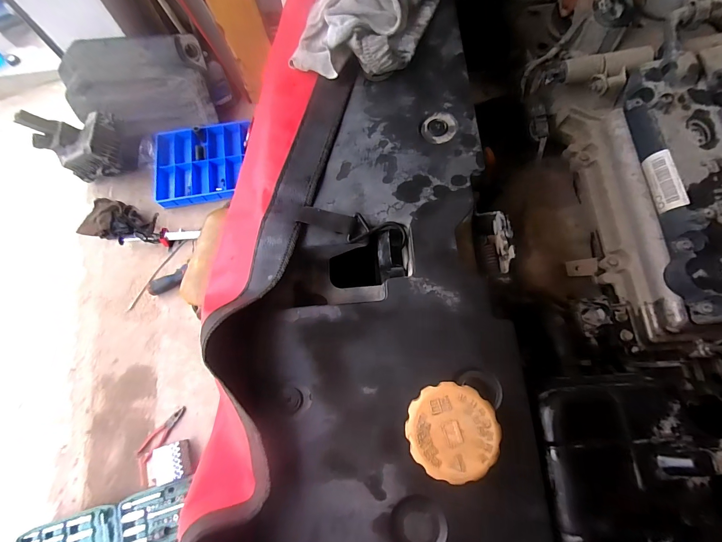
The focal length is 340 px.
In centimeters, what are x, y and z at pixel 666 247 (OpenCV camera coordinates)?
(35.0, -2.7, 39.5)

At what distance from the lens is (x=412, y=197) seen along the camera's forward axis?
314 mm

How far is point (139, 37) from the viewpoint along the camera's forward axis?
1374mm

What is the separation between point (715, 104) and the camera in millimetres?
400

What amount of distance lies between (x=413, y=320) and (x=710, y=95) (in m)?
0.46

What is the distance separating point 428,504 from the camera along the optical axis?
0.809 ft

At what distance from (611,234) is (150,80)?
1718 millimetres

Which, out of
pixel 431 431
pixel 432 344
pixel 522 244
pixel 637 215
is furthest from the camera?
pixel 522 244

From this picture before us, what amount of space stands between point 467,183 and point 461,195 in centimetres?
1.3

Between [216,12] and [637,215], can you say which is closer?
[637,215]

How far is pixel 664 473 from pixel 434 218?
247mm

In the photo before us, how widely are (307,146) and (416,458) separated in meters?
0.29

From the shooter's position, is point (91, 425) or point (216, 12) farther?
point (216, 12)

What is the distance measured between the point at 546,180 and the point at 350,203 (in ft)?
1.32

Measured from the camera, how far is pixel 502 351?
0.27 metres

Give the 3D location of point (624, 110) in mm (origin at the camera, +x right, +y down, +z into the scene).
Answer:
(341, -208, 447)

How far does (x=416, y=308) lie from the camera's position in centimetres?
28.6

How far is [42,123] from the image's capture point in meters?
1.33

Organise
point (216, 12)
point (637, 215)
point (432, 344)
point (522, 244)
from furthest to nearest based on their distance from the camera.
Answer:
point (216, 12) → point (522, 244) → point (637, 215) → point (432, 344)

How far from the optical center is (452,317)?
0.914 ft

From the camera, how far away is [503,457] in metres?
0.25

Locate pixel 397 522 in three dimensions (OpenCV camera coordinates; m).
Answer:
(0.026, 0.179, 0.245)

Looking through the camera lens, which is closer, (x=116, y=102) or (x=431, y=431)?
(x=431, y=431)
